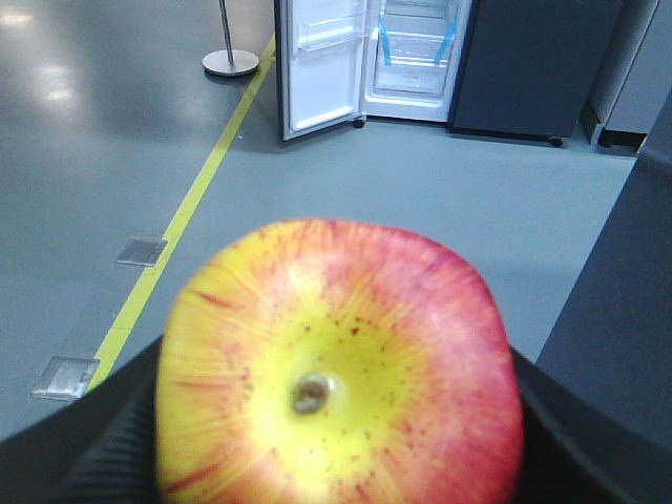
From where the camera stands, is the surface at (315, 120) or the surface at (376, 267) closer?
surface at (376, 267)
Find the depth of the surface at (251, 300). Report lengths in meters. Leave out the unit.
0.088
What's farther from the viewpoint: the surface at (193, 152) or the surface at (280, 278)?
surface at (193, 152)
Which one is farther, camera-wise: the surface at (612, 474) or the surface at (374, 291)?
surface at (374, 291)
Determine the distance from the surface at (374, 291) to the surface at (193, 152). Report lengths in meters. Leave out the unit.
2.057
How far is the surface at (251, 300) to the surface at (280, 278), in meters? Leave out the unit.
0.006
